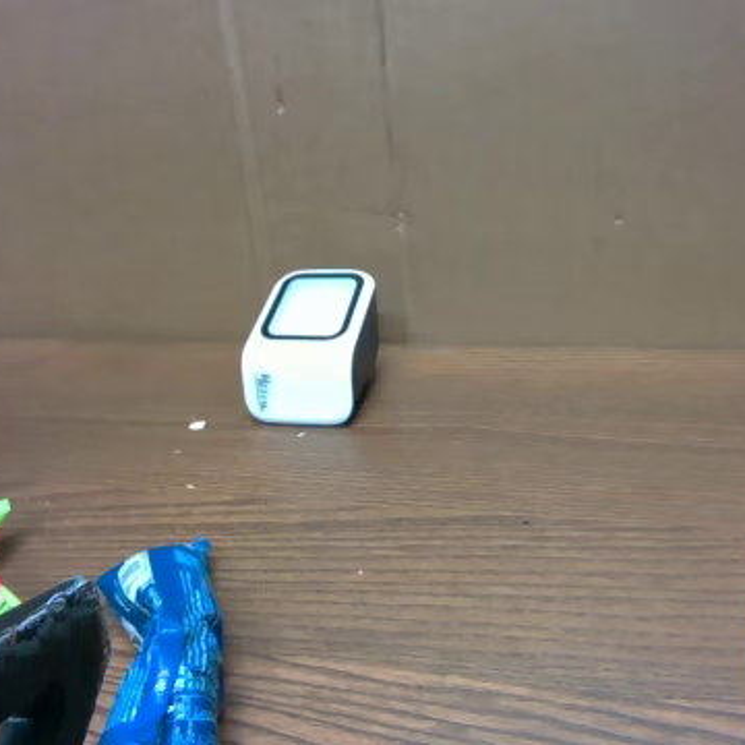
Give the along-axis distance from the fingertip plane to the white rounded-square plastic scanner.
40.3 cm
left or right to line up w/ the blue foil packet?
left
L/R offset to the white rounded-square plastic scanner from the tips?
9.1 cm to the left
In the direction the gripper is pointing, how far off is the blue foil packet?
16.6 cm
